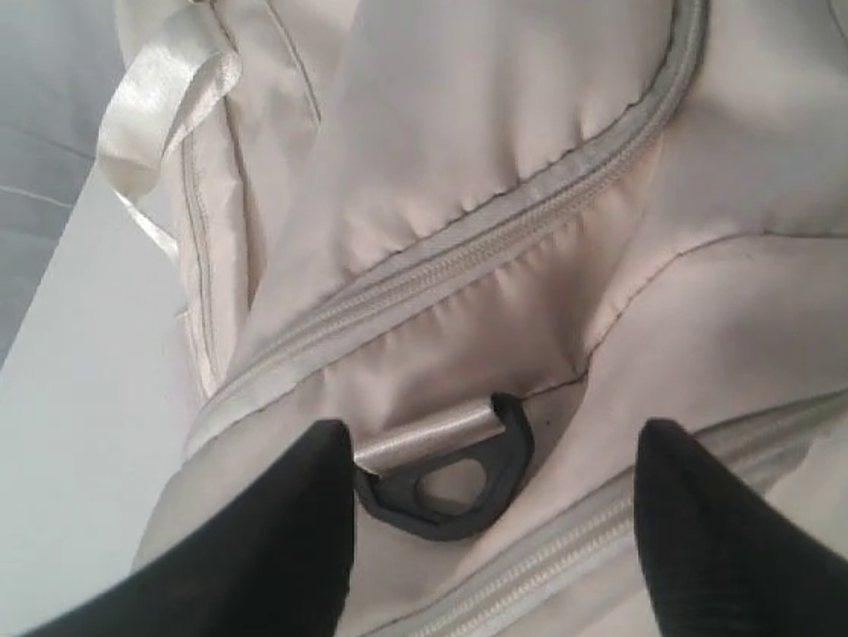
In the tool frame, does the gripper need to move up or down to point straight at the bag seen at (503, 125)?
up
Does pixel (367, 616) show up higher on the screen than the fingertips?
no
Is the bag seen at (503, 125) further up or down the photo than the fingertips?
up
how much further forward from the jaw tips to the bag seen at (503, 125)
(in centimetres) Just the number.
8.8
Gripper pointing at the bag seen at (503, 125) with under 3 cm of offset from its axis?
no
